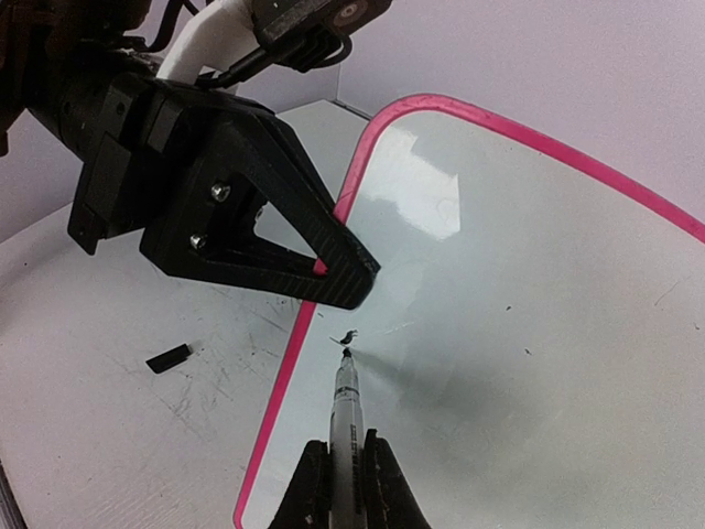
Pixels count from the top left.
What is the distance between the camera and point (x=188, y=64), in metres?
Its depth is about 0.112 metres.

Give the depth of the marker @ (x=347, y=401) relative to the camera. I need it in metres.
About 0.111 metres from the camera.

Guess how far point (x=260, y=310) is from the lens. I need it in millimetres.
Approximately 372 millimetres.

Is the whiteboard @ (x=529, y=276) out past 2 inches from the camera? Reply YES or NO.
YES

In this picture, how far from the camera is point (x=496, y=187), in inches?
The camera is 4.2 inches from point (x=496, y=187).

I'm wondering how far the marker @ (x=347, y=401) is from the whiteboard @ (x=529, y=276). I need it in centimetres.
Roughly 6.8 centimetres.

